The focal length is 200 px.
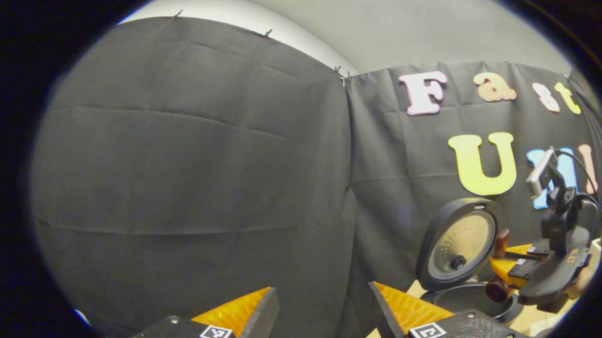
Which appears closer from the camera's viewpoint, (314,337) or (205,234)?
(205,234)

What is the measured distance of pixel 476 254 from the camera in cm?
29.6

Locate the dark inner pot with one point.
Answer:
(470, 300)

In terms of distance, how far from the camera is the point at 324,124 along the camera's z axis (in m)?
1.00

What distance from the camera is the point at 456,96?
0.75m

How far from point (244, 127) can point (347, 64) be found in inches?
106.09

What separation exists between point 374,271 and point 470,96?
1182 mm

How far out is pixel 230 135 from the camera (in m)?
0.65

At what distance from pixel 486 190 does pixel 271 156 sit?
930 mm

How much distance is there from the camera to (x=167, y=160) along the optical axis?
488 mm

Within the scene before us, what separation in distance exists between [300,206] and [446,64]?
1.29 meters

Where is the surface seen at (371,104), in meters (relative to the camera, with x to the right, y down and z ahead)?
(0.409, -0.447, 1.072)

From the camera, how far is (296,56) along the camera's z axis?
1.00m

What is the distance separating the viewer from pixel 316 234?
0.80m

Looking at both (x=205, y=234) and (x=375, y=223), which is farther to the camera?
(x=375, y=223)

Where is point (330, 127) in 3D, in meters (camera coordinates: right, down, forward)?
(0.151, -0.256, 1.020)

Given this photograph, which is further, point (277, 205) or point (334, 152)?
point (334, 152)

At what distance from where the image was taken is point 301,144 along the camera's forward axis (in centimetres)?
86.5

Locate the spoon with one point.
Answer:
[496, 286]
